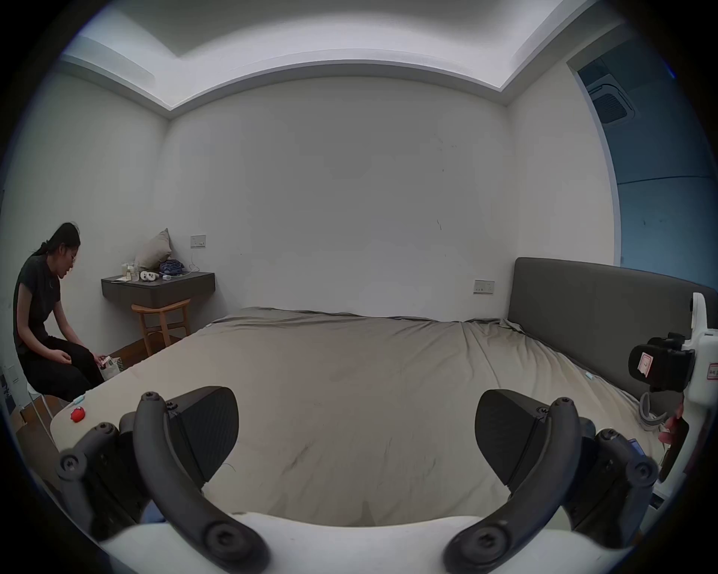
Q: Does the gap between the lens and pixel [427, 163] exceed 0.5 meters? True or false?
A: true
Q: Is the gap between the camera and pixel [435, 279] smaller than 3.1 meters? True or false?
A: true
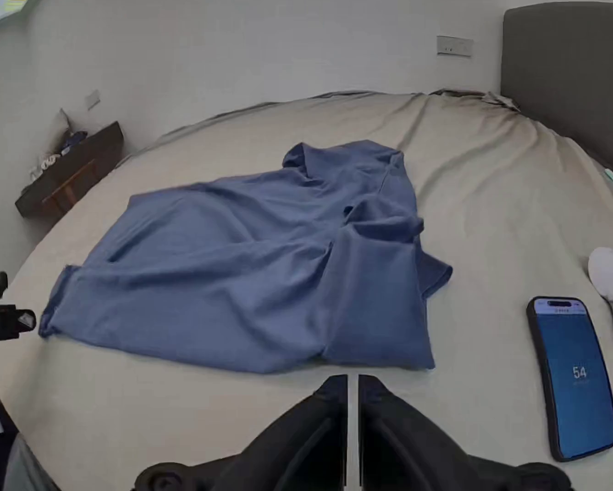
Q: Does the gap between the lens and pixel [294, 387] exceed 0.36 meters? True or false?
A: false
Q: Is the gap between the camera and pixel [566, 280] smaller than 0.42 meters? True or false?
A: true
